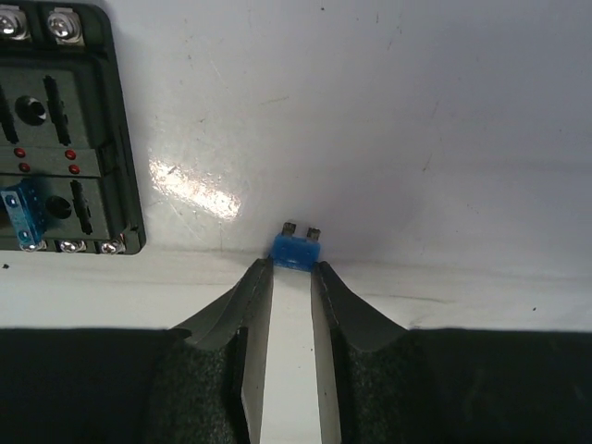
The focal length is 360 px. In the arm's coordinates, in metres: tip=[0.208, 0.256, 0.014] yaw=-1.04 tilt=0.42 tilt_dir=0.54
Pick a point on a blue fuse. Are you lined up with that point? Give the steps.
Blue fuse: pixel (297, 253)
Spot straight below the gripper: (284, 268)
Error right in the picture ≈ 0.005 m
Error up in the picture ≈ 0.006 m
Picture right, in the arm's axes = (cos(yaw), sin(yaw)) = (cos(-1.04), sin(-1.04)) = (0.506, -0.862)
Picture up, in the arm's axes = (-sin(yaw), cos(yaw)) = (0.862, 0.506)
Move = error right * picture right + error up * picture up = 0.005 * (0.506, -0.862) + 0.006 * (0.862, 0.506) = (0.008, -0.001) m
Target = tip + move = (0.208, 0.256) + (0.008, -0.001) = (0.216, 0.255) m
Distance to move = sqrt(0.008^2 + (-0.001)^2) = 0.008 m
Lined up (within 0.02 m)? 0.008 < 0.02, so yes
